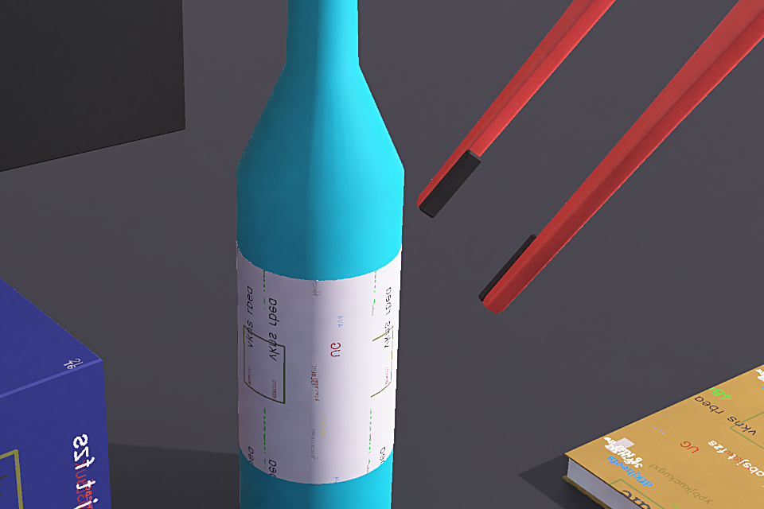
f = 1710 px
Which is nearer to the camera, would you say: the surface at (753, 30) or the surface at (230, 290)? Use a full sentence. Of the two, the surface at (753, 30) and the surface at (230, 290), the one nearest the camera is the surface at (753, 30).
Tell me the distance from the viewpoint to the surface at (69, 318). Answer in metres. Use a full sentence. The range from the camera to the surface at (69, 318) is 1.016 m.
distance camera the surface at (290, 167)
Answer in metres. Use a full sentence. From where the picture was taken, the surface at (290, 167) is about 0.742 m away.
